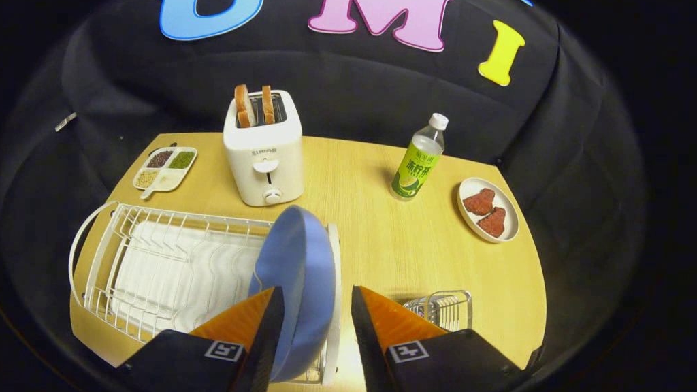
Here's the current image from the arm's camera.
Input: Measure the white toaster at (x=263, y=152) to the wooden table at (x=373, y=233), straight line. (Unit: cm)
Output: 23.9 centimeters
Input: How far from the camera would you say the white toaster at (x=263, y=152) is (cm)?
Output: 28.3 centimeters
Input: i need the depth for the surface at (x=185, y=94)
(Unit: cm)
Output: 42.4 centimeters
